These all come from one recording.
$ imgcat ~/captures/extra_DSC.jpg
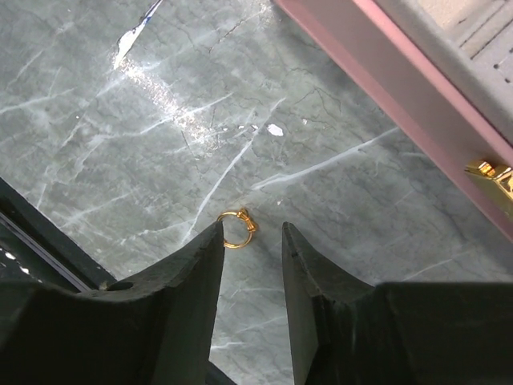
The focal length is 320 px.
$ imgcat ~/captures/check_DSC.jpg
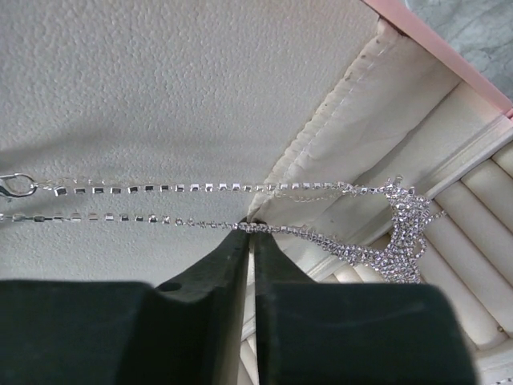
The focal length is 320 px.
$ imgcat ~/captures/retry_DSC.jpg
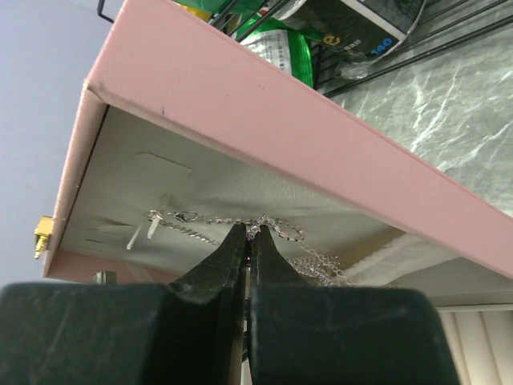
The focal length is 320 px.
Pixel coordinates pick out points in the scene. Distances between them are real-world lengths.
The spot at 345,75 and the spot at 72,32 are 25.8 inches apart.
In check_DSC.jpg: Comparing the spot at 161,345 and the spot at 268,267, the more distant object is the spot at 268,267.
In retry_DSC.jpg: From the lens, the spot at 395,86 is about 11.8 inches away.
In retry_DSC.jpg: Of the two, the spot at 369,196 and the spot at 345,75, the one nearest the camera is the spot at 369,196.
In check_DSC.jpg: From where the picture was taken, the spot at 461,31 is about 6.9 inches away.
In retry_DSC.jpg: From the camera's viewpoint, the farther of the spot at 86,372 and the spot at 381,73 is the spot at 381,73.
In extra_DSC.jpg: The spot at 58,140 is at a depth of 7.0 inches.
